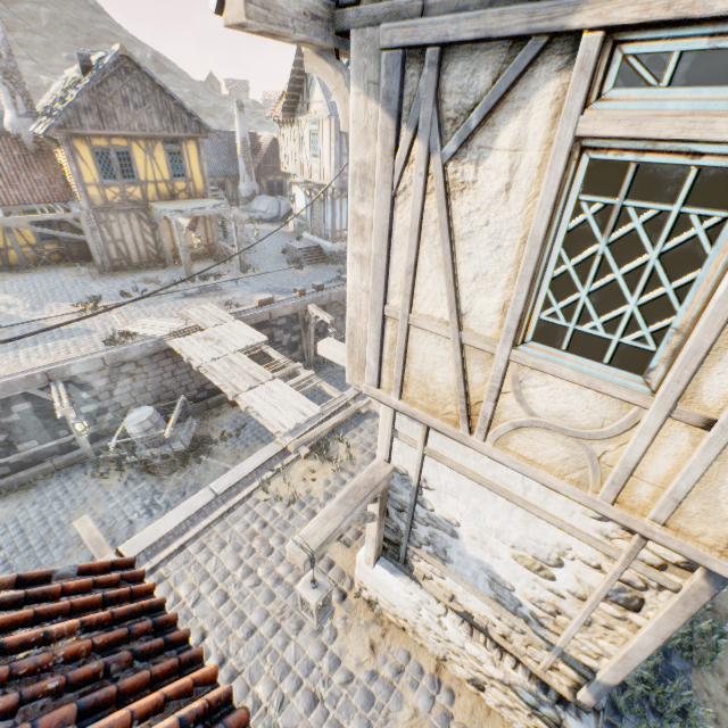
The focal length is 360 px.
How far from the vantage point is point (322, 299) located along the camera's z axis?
1678cm

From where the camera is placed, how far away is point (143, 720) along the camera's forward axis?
7.14ft

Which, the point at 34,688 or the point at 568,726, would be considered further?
the point at 568,726

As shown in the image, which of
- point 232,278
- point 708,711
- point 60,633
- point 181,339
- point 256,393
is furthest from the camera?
point 232,278

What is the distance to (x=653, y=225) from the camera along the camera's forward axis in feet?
6.46

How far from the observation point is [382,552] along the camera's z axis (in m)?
5.46

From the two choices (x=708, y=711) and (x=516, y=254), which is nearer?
(x=516, y=254)

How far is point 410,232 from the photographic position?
2850 mm

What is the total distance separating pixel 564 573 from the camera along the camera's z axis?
3547 millimetres

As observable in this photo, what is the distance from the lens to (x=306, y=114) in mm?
19219

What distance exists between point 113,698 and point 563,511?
139 inches

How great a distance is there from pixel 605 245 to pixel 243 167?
110 ft

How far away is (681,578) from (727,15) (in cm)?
354

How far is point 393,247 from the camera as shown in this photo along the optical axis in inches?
120

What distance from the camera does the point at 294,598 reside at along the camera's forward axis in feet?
19.3

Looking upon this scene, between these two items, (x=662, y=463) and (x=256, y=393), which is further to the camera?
(x=256, y=393)

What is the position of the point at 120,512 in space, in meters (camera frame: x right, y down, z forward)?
(-7.17, 4.36, 10.70)

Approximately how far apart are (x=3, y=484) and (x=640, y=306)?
1577cm

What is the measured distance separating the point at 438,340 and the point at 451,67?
6.11 feet

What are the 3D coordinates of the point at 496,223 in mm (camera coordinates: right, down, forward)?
(897, -951, 2463)

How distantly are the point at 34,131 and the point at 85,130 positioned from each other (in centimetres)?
232

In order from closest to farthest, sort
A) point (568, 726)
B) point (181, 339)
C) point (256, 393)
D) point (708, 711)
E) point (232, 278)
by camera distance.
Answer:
1. point (568, 726)
2. point (708, 711)
3. point (256, 393)
4. point (181, 339)
5. point (232, 278)

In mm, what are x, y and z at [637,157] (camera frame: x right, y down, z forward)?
(1428, -1078, 1900)
